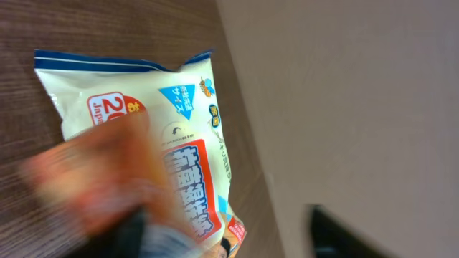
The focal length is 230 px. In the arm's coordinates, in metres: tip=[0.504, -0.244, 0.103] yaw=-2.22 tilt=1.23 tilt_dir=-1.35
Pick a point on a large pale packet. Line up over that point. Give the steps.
Large pale packet: pixel (99, 88)
Where the gripper would land: (110, 214)
Offset right in the image ≈ -0.019 m
Offset up in the image ≈ 0.072 m
Image right, in the arm's axes = (cos(yaw), sin(yaw)) = (cos(-2.22), sin(-2.22)) = (-0.605, -0.797)
Image up, in the arm's axes = (-sin(yaw), cos(yaw)) = (0.797, -0.605)
Move = offset right × image right + offset up × image up = -0.019 × (-0.605, -0.797) + 0.072 × (0.797, -0.605) = (0.069, -0.028) m
New position = tip + move = (0.504, -0.244) + (0.069, -0.028) = (0.573, -0.272) m
Length of the move = √(0.069² + (-0.028)²) = 0.074 m
Lined up already (within 0.02 m)? 0.074 ≥ 0.02, so no
